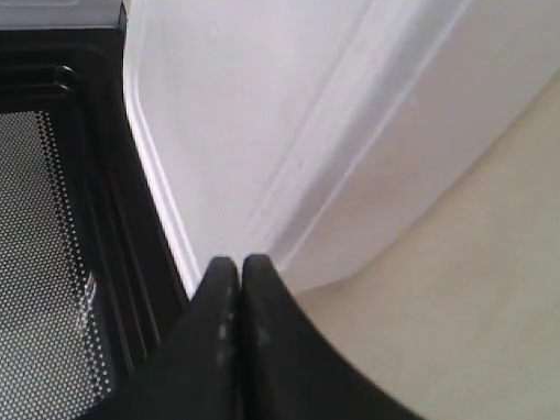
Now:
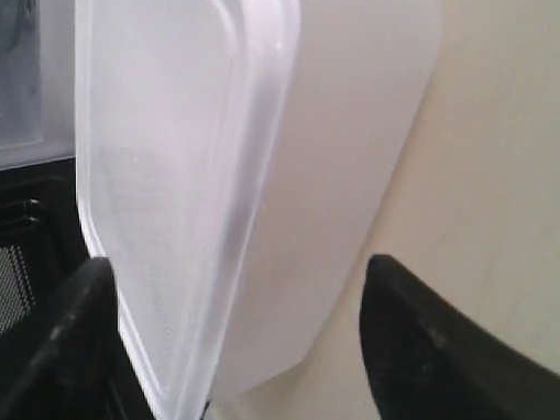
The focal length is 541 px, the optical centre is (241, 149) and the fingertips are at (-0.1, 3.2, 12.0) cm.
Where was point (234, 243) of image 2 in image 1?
[356, 138]
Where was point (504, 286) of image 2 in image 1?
out of view
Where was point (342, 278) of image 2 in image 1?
[426, 204]
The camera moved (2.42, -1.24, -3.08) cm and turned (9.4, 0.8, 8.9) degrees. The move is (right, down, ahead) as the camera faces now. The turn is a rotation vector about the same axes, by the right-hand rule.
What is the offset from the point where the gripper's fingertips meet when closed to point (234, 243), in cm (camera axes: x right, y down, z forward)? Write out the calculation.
Match in image 1: (356, 138)
Lens distortion: small
Corrected for the turn = (356, 138) rotated by (-9.4, -0.8, -8.9) degrees = (353, 210)
Shift in x = 353 - 234 = 119 px
Pixels from centre = 353 - 241 = 112 px
Depth = (focal length * move right - pixels from centre * move ahead) / shift = (541 * 2.42 - 112 * (-3.08)) / 119 = (1309.22 - (-344.96)) / 119 = 1654.18 / 119 = 13.9 cm
Right of the camera = (x - centre x) * depth / focal length = (234 - 241) * 13.9 / 541 = -0.2 cm
Down from the camera = (y - centre y) * depth / focal length = (243 - 149) * 13.9 / 541 = 2.4 cm
From the fingertips = (right, down, depth) - fingertips = (-0.2, 2.4, 13.9) - (-0.1, 3.2, 12.0) = (-0.1, -0.8, 1.9) cm
Between the fingers? no
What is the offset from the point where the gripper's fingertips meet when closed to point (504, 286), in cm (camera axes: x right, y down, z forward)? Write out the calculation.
Match in image 1: out of view, so can't triangulate
Depth by eye ≈ 14.0 cm
Right of the camera = (x - centre x) * depth / focal length = (504 - 241) * 14.0 / 541 = 6.8 cm
Down from the camera = (y - centre y) * depth / focal length = (286 - 149) * 14.0 / 541 = 3.5 cm
From the fingertips = (right, down, depth) - fingertips = (6.8, 3.5, 14.0) - (-0.1, 3.2, 12.0) = (6.9, 0.3, 2.0) cm
Between the fingers? no
